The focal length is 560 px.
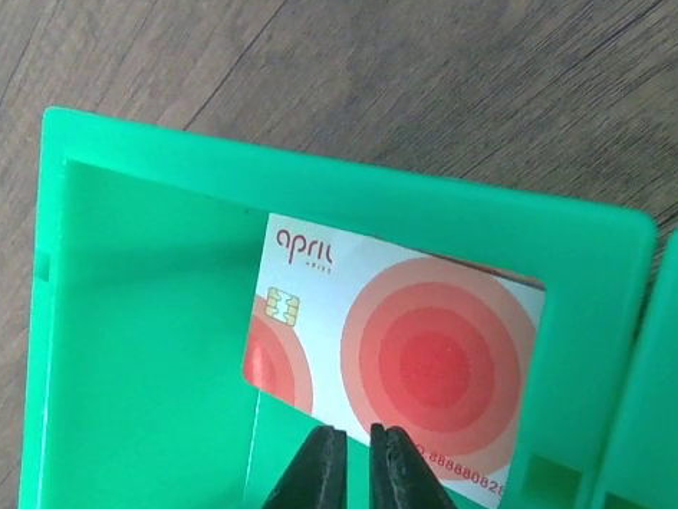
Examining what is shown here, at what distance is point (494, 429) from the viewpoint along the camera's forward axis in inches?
5.13

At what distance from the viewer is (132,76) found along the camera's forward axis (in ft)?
0.74

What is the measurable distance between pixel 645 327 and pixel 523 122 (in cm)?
9.4

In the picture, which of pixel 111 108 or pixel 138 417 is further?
pixel 111 108

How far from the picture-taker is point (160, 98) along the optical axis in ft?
0.72

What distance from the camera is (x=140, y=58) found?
0.22 metres

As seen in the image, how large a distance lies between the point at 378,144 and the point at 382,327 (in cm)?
5.7

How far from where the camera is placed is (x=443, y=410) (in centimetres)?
13.7

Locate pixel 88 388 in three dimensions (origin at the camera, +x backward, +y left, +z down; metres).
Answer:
(-0.136, 0.061, 0.032)

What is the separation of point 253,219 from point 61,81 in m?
0.15

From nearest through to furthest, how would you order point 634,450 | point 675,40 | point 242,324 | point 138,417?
point 634,450, point 675,40, point 138,417, point 242,324

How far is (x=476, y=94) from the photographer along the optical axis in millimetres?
151

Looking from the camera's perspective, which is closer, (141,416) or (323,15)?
(141,416)

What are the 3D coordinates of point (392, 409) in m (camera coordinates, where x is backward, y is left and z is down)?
(-0.145, -0.014, 0.040)

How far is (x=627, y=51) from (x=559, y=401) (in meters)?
0.10

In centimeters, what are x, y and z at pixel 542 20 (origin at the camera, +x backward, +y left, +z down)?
(-14.1, -5.2, -5.9)

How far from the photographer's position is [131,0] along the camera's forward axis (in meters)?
0.22

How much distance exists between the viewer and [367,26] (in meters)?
0.17

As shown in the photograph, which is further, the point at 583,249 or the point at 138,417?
the point at 138,417

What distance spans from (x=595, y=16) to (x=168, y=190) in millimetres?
112

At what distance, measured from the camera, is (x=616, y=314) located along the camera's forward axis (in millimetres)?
64

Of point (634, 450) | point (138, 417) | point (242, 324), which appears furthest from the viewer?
point (242, 324)

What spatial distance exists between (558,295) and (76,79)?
0.24 meters
